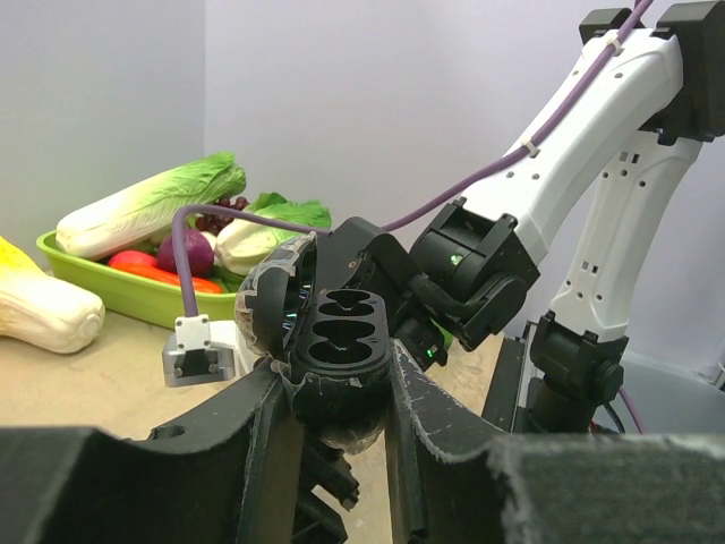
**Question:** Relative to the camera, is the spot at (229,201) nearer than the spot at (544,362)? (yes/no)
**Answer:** No.

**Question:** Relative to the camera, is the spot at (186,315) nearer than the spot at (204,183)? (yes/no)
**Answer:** Yes.

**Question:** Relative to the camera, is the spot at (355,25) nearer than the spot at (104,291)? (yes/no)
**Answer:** No.

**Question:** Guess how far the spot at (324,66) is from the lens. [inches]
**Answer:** About 31.0 inches from the camera.

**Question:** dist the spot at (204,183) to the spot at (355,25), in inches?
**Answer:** Estimated: 14.6 inches.

